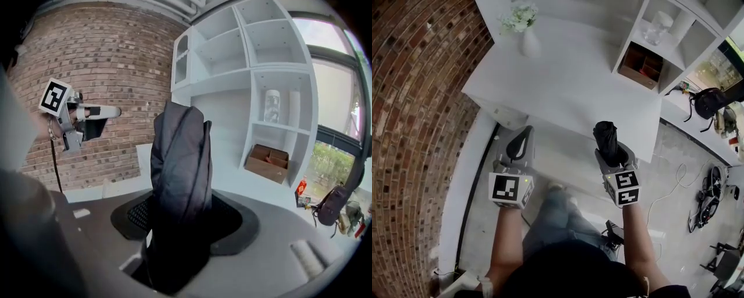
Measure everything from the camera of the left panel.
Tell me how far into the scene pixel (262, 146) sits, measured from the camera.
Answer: Roughly 14.9 in
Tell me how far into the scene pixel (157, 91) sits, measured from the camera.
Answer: Roughly 31.3 in
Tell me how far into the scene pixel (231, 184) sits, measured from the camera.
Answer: Roughly 12.0 in
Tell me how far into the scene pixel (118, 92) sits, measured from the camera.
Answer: Roughly 22.6 in
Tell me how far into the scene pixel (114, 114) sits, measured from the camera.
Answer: Roughly 6.5 in
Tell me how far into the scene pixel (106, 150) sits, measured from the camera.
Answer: Roughly 25.1 in
